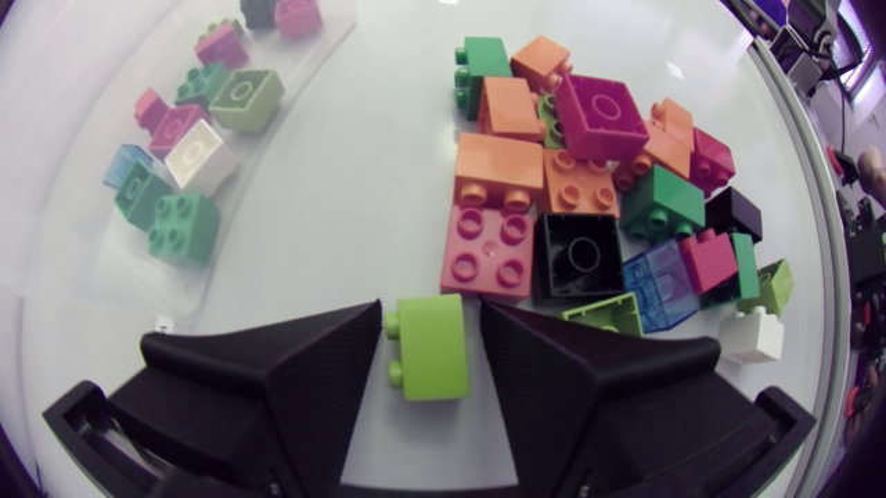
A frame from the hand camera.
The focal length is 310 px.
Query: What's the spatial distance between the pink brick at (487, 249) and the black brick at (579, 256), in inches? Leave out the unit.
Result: 1.4
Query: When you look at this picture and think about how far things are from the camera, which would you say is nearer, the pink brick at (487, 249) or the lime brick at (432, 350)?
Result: lime brick
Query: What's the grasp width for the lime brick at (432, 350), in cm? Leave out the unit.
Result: 2.0
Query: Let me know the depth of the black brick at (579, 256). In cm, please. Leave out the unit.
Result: 10.9
